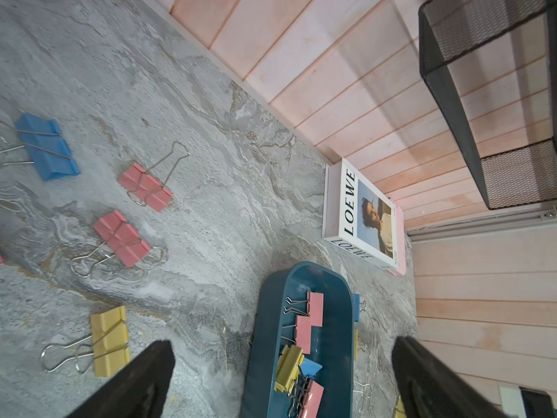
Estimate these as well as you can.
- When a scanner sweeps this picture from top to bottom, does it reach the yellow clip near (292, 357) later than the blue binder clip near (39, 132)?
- yes
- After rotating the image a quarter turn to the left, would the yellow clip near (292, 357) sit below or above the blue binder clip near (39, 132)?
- above
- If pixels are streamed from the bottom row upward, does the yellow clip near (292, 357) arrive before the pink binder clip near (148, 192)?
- yes
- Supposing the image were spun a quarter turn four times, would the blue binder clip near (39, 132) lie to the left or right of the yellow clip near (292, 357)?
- left
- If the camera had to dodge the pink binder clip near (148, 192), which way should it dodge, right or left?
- right
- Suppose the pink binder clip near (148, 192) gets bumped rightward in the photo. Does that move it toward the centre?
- yes
